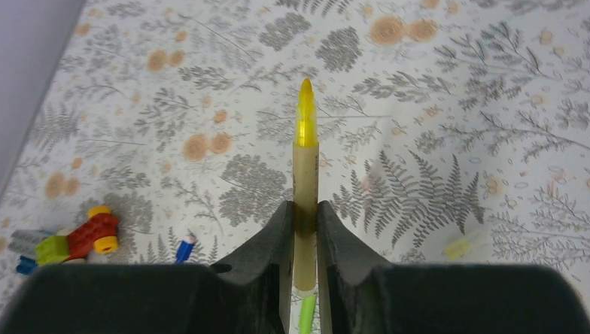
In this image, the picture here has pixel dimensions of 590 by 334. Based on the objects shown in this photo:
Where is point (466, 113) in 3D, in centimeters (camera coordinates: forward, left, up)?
(32.6, -17.6, 5.5)

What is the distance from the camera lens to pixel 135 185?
0.474 meters

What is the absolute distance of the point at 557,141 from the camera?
0.947 ft

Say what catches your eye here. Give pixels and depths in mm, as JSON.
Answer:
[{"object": "yellow pen", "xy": [305, 165], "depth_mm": 129}]

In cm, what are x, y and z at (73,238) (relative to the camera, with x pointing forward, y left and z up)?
(45.4, 30.4, -9.8)

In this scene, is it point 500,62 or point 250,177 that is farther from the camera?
point 250,177

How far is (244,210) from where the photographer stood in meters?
0.396

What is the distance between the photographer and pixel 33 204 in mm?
552

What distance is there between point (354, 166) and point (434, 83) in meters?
0.125

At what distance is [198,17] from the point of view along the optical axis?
0.513m

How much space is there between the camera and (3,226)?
56.8 centimetres

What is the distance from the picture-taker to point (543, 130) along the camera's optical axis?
0.295m

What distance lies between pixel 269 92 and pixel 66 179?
14.68 inches

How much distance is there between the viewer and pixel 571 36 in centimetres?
30.5

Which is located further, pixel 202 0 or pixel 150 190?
pixel 202 0

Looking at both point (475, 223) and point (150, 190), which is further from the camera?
point (150, 190)

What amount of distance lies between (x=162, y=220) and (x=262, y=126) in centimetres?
18.5

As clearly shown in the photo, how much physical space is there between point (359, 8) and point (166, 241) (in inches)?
15.25
